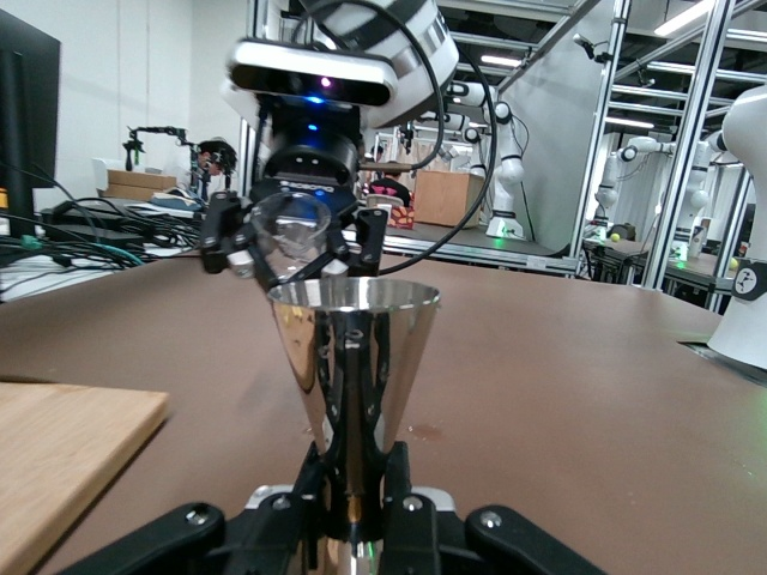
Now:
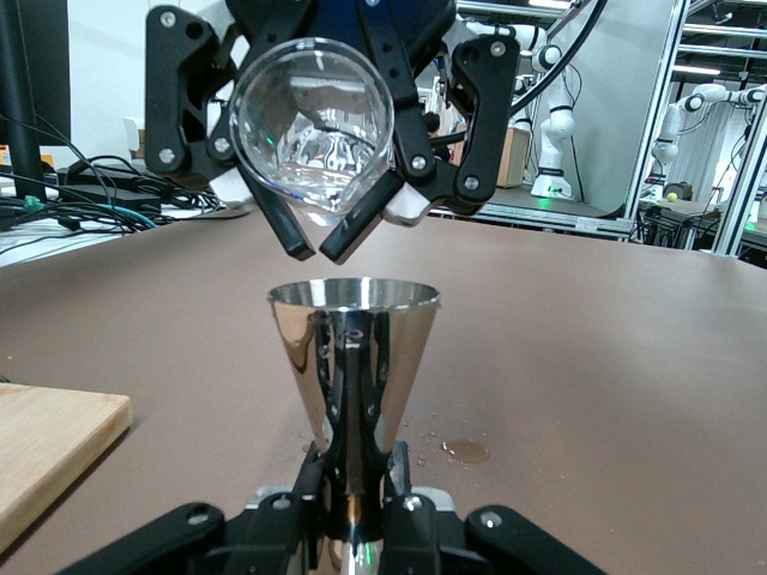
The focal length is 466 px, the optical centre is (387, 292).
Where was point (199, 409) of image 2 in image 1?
[218, 406]
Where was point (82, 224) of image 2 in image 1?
[73, 261]
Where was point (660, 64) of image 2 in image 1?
[594, 121]
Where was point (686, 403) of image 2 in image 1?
[601, 399]
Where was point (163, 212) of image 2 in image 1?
[147, 250]
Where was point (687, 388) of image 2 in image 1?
[603, 390]
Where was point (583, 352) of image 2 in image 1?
[523, 365]
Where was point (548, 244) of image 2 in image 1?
[502, 280]
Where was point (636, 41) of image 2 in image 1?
[574, 100]
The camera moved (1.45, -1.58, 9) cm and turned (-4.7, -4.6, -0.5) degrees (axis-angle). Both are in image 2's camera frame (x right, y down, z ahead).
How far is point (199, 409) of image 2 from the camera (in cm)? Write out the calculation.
In image 1: (218, 406)
Lens distortion: small
With the camera's turn undone = (218, 406) rotated by (4.7, 4.6, 0.5) degrees = (261, 363)
Shift in x = 261 - 199 = 62 px
Pixels from centre = 261 - 387 = -126 px
Depth = (focal length × move right - pixels from centre × move ahead) / shift = (466 × 1.45 - (-126) × 9) / 62 = (675.7 - (-1134)) / 62 = 1809.7 / 62 = 29.2 cm
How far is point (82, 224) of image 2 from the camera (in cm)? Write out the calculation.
In image 1: (73, 261)
Lens distortion: small
With the camera's turn undone = (73, 261) rotated by (4.7, 4.6, 0.5) degrees = (123, 222)
Shift in x = 123 - 82 = 41 px
Pixels from centre = 123 - 387 = -264 px
Depth = (focal length × move right - pixels from centre × move ahead) / shift = (466 × 1.45 - (-264) × 9) / 41 = (675.7 - (-2376)) / 41 = 3051.7 / 41 = 74.4 cm
